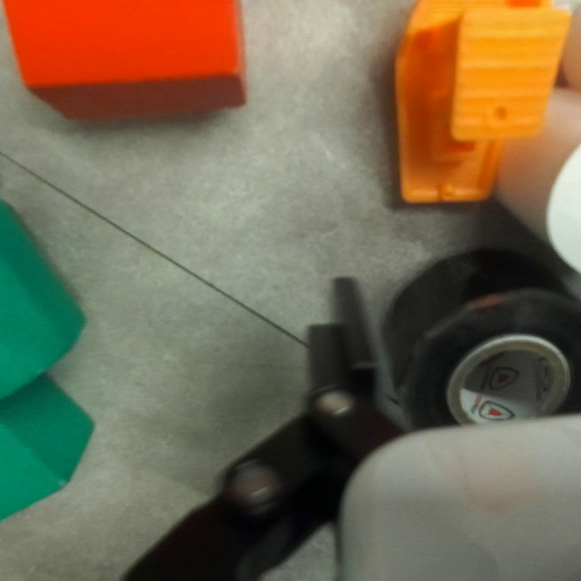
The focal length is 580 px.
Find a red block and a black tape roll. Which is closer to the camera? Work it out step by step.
Red block: at (120, 57), depth ≈ 11.0 cm
Black tape roll: at (501, 347), depth ≈ 14.5 cm
Compare the depths: 11.0 < 14.5
Answer: red block
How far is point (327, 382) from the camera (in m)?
0.117
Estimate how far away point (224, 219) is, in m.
0.162
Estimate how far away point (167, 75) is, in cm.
11.1
